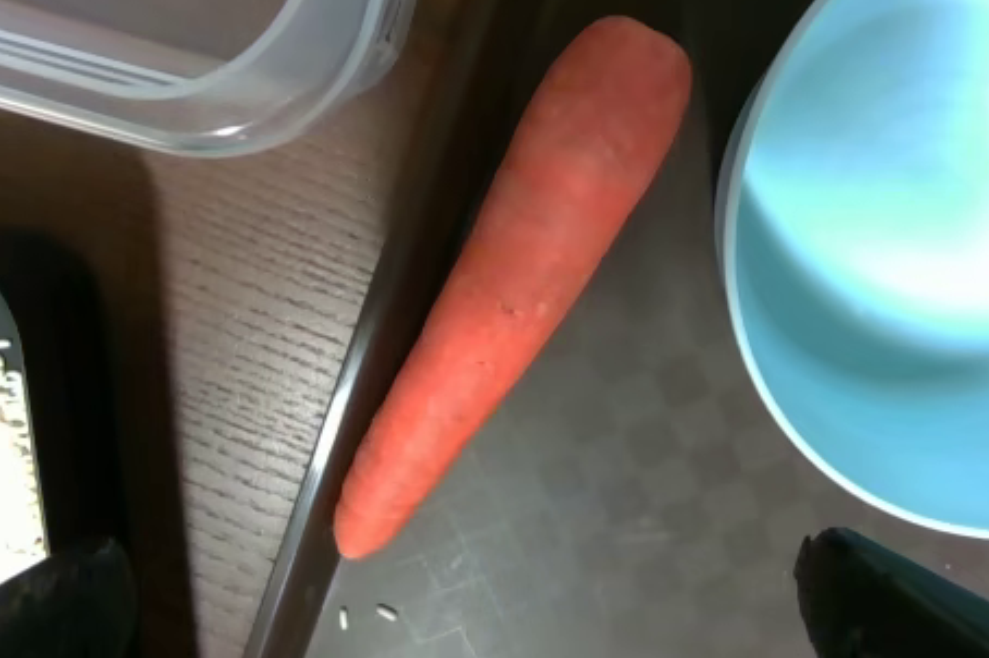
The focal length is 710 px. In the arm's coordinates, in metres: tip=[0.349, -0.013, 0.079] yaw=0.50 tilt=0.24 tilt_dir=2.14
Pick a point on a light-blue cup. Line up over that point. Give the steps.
Light-blue cup: pixel (937, 190)
Where the gripper would land: (467, 409)
Gap right in the picture ≈ 0.108 m
Gap up in the picture ≈ 0.048 m
Picture right, in the arm's axes = (cos(yaw), sin(yaw)) = (cos(0.50), sin(0.50)) = (0.878, 0.479)
Picture up, in the arm's axes = (-sin(yaw), cos(yaw)) = (-0.479, 0.878)
Move = gap right × picture right + gap up × picture up = 0.108 × (0.878, 0.479) + 0.048 × (-0.479, 0.878) = (0.072, 0.094) m
New position = tip + move = (0.349, -0.013) + (0.072, 0.094) = (0.421, 0.081) m
Length of the move = √(0.072² + 0.094²) = 0.118 m
Lined up before moving (within 0.02 m)? 0.118 ≥ 0.02, so no
